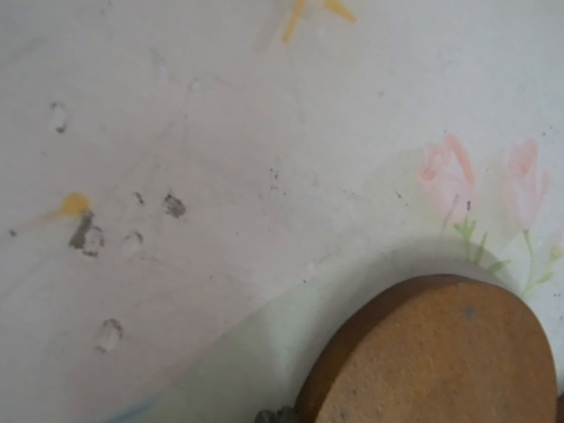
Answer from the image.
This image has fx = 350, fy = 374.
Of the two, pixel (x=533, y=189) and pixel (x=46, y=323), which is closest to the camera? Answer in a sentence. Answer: Between pixel (x=533, y=189) and pixel (x=46, y=323), the one closer to the camera is pixel (x=46, y=323).
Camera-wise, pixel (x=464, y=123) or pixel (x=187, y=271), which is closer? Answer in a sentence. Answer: Looking at pixel (x=464, y=123) and pixel (x=187, y=271), the camera sits closer to pixel (x=187, y=271).
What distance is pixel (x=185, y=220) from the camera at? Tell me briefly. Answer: Measured from the camera, pixel (x=185, y=220) is 8.5cm away.
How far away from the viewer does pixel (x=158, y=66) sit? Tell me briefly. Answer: The photo places pixel (x=158, y=66) at a depth of 8.0cm.
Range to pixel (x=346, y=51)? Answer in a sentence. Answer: From where the picture was taken, pixel (x=346, y=51) is about 9.9cm away.
